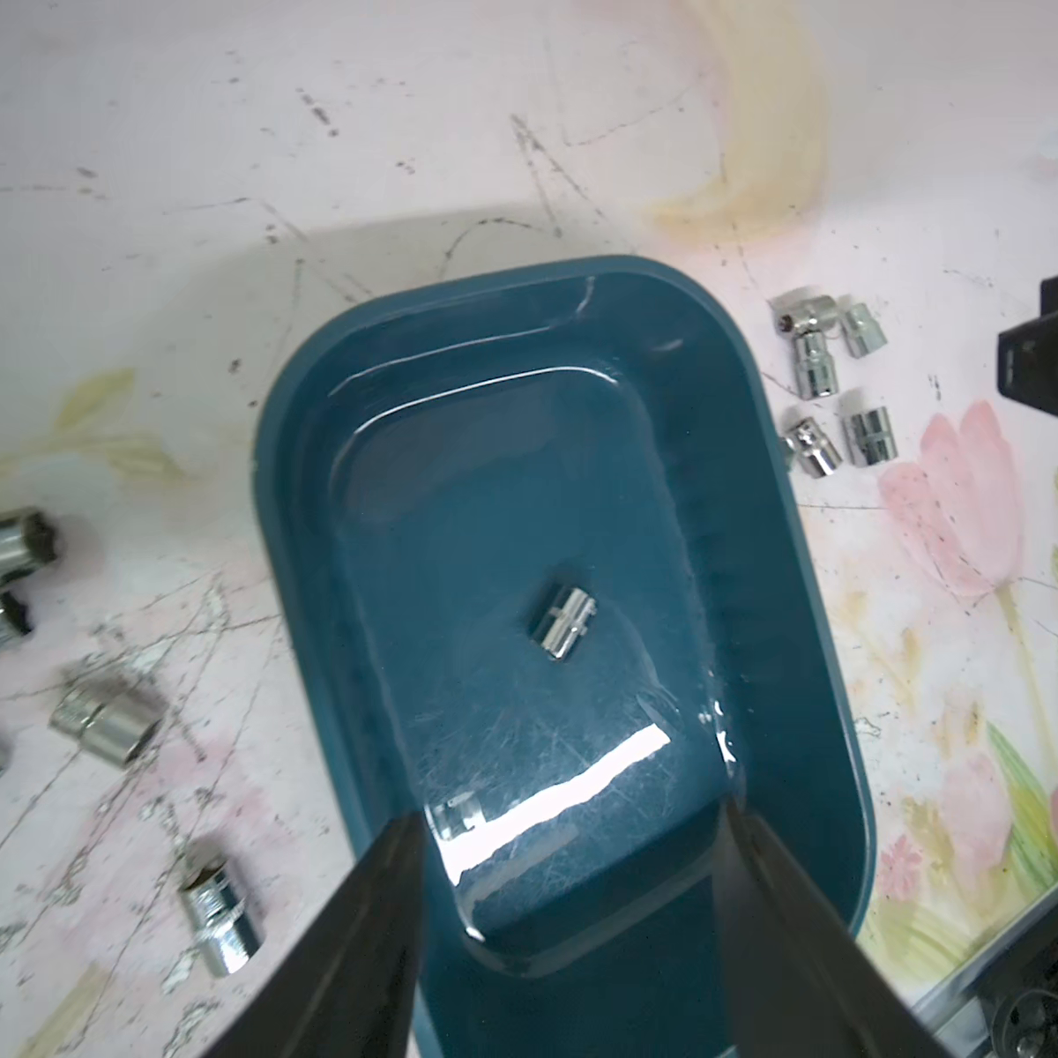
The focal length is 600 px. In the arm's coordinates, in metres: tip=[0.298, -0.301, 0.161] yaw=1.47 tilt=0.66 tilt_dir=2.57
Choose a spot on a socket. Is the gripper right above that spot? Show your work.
Socket: at (562, 622)
Spot straight below the gripper: (450, 695)
Gap right in the image: about 0.042 m
Gap up in the image: about 0.026 m
Image right, in the arm's axes = (cos(yaw), sin(yaw)) = (cos(1.47), sin(1.47)) = (0.101, 0.995)
Image up, in the arm's axes = (-sin(yaw), cos(yaw)) = (-0.995, 0.101)
Move = gap right * image right + gap up * image up = 0.042 * (0.101, 0.995) + 0.026 * (-0.995, 0.101) = (-0.022, 0.044) m
New position = tip + move = (0.298, -0.301) + (-0.022, 0.044) = (0.276, -0.257) m
Length of the move = sqrt((-0.022)^2 + 0.044^2) = 0.049 m
Lined up (within 0.02 m)? 0.049 >= 0.02, so no
